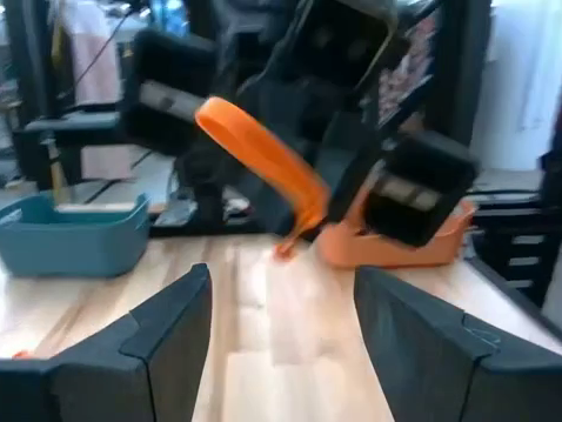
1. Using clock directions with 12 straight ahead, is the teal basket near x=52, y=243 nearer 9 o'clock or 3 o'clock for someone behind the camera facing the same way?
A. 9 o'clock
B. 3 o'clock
A
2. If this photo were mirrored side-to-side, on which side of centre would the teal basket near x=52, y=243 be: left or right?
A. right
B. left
A
